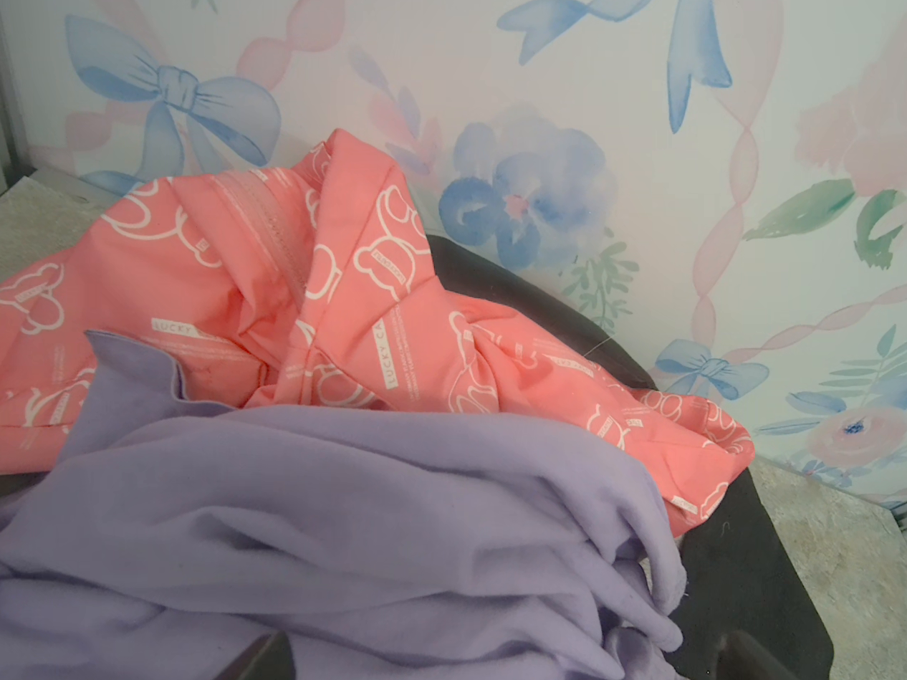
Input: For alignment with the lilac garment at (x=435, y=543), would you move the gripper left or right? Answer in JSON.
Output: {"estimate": "left"}
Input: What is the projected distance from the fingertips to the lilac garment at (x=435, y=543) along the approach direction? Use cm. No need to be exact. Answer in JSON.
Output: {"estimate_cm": 7}
